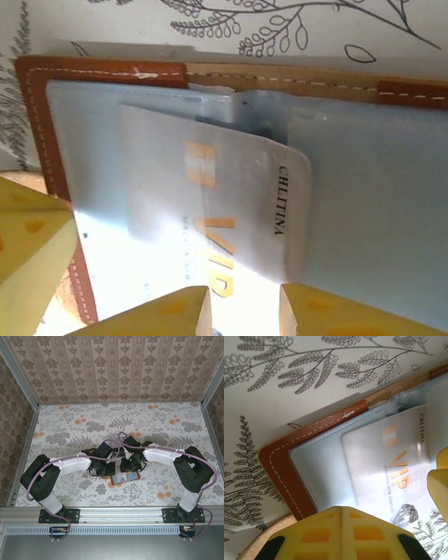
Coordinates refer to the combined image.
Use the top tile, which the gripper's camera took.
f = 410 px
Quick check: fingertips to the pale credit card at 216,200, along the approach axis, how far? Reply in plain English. Projected onto the approach axis, the distance from the fingertips to the pale credit card at 216,200 comes to 0.7in.
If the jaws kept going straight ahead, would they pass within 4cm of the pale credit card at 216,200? Yes.
